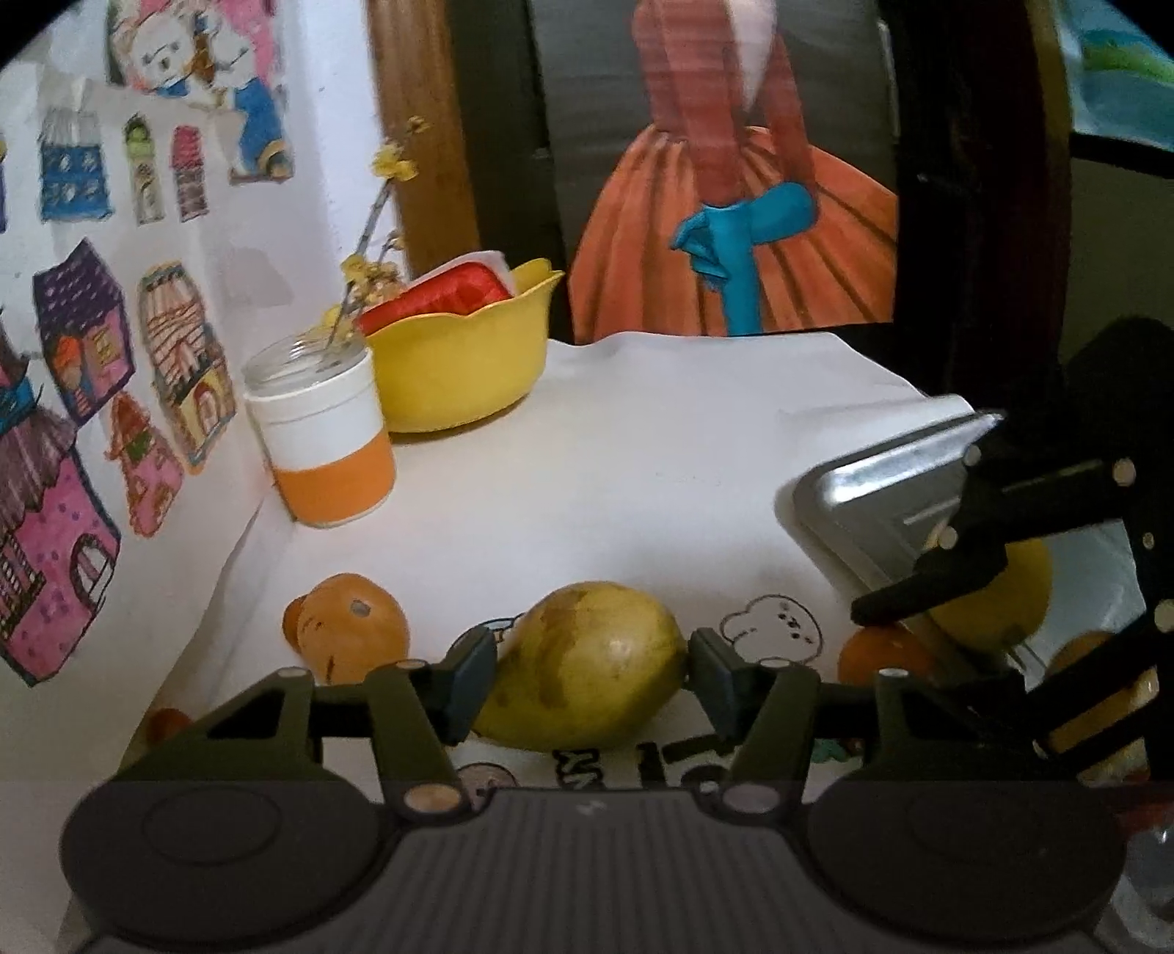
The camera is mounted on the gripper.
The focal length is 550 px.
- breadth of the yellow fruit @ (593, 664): 4.9 cm
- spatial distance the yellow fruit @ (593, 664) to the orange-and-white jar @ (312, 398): 21.8 cm
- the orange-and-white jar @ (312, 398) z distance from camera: 26.5 cm
